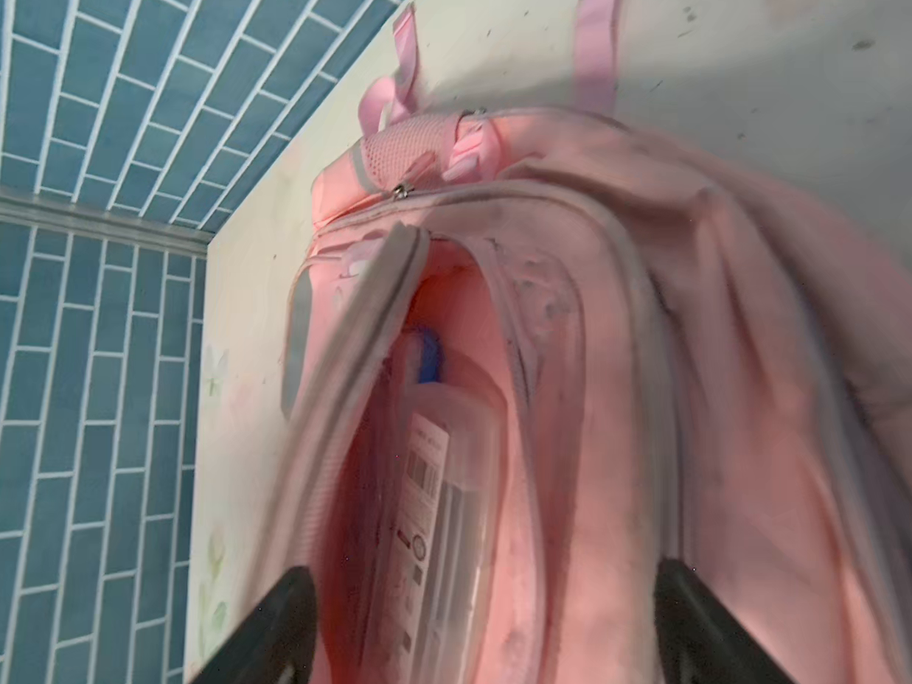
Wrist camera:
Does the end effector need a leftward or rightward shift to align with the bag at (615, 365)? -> right
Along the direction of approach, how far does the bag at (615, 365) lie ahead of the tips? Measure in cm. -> 5.3 centimetres
